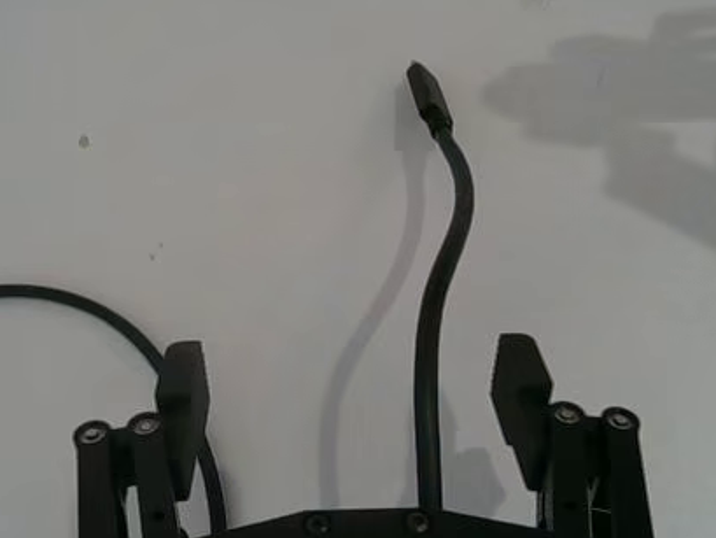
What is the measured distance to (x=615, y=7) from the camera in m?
0.287

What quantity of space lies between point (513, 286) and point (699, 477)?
0.280 feet

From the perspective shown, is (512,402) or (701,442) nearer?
(512,402)

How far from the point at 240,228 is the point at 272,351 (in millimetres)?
52

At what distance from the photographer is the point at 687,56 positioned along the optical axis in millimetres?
274

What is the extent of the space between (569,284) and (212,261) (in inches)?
5.22

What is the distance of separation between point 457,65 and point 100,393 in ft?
0.629

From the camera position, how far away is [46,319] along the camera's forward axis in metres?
0.271

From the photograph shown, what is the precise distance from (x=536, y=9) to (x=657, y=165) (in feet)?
0.277

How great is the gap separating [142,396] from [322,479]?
77 millimetres

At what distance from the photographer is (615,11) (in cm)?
28.7

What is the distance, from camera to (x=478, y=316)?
0.245 metres

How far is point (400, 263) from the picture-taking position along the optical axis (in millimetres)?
256

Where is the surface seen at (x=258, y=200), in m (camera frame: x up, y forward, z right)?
(0.027, 0.274, -0.040)

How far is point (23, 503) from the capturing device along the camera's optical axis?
245 millimetres

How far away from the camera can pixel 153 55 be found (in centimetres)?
30.9

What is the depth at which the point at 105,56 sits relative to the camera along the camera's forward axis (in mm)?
312

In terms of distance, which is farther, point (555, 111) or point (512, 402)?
point (555, 111)

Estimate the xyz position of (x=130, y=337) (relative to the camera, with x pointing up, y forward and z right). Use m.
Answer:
(-0.026, 0.258, -0.087)

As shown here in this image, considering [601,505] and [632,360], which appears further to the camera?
[632,360]

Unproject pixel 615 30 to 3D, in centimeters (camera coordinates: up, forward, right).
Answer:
(9.4, 28.3, 10.1)
